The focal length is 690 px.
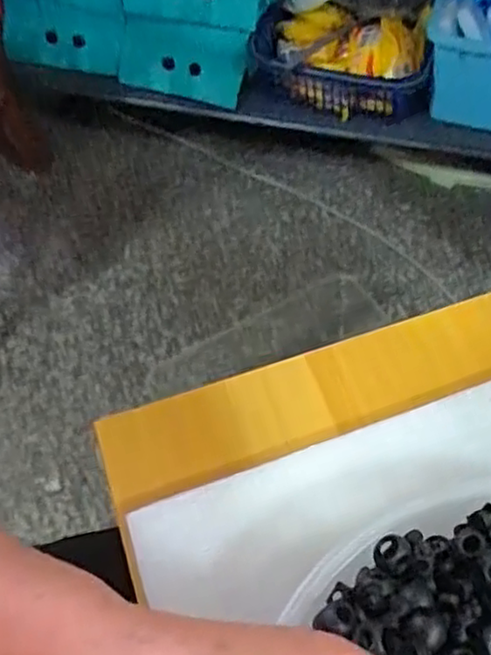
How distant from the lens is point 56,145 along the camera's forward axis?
144.4 cm

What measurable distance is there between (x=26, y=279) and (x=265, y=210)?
15.92 inches

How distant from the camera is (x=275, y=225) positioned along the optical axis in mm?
1202

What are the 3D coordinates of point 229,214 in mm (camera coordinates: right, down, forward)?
(-23, -192, 1217)

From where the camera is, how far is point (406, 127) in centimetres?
115.3

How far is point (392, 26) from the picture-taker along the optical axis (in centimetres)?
113.6

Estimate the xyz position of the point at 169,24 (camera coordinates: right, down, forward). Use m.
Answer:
(-0.119, -0.497, 1.193)

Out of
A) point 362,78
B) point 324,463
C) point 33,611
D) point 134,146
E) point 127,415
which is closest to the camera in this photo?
point 33,611

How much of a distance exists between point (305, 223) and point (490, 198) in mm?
376

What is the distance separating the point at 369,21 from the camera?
114.8cm

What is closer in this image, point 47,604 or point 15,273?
point 47,604

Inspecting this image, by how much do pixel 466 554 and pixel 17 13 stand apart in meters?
1.271

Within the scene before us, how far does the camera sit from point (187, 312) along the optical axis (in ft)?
3.615

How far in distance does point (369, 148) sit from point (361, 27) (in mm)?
211

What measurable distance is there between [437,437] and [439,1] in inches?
41.66

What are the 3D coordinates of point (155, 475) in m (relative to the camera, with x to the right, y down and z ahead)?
(-0.044, 0.075, 0.354)

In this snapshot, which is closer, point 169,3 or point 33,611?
point 33,611

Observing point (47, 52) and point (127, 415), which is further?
point (47, 52)

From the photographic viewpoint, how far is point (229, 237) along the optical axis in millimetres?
1171

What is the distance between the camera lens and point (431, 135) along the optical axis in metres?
1.154

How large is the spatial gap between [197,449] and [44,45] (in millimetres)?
1119

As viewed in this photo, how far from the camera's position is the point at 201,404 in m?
0.370

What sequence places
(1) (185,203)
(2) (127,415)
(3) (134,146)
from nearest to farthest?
(2) (127,415) < (1) (185,203) < (3) (134,146)
